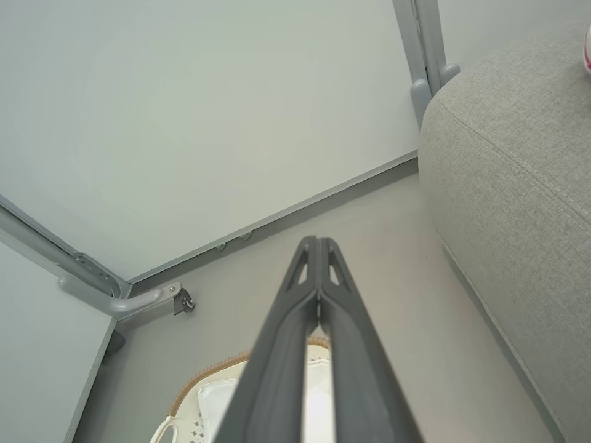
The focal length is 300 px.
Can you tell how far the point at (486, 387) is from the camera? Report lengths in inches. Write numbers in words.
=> Sixteen inches
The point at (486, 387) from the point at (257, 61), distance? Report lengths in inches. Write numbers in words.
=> Twenty-six inches
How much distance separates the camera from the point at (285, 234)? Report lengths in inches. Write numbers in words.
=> Thirty-three inches
